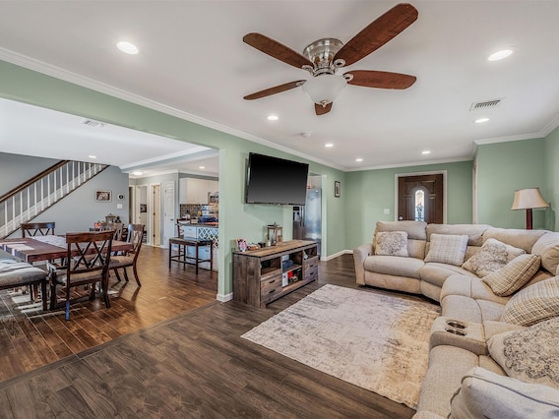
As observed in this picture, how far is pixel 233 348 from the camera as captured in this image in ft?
7.62

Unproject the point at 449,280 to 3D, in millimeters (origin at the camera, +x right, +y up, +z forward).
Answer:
(1858, -785, 2969)

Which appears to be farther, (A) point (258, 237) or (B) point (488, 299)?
(A) point (258, 237)

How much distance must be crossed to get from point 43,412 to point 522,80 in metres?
4.34

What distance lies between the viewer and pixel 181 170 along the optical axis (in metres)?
7.71

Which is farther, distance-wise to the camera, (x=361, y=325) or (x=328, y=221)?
(x=328, y=221)

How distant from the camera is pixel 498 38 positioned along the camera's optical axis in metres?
1.75

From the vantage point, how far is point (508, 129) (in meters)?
3.74

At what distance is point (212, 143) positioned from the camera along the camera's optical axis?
3341 mm

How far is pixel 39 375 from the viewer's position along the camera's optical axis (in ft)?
6.21

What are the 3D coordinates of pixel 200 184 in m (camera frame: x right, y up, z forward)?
(-2.57, 0.81, 8.32)

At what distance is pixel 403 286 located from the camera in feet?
12.5

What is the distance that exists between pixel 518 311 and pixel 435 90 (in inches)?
76.1

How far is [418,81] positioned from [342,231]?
207 inches

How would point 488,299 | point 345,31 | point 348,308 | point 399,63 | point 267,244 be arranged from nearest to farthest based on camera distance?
point 345,31 → point 399,63 → point 488,299 → point 348,308 → point 267,244

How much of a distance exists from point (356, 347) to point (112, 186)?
24.1ft

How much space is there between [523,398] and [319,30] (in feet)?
6.06

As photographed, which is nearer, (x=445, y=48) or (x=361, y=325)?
(x=445, y=48)

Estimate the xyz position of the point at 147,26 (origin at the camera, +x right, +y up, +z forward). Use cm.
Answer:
(-80, 110, 154)

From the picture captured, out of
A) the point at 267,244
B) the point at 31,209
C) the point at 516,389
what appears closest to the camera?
the point at 516,389

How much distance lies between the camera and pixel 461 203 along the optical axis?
602cm

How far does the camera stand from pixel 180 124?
2.97 meters

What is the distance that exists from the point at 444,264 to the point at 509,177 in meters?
1.76
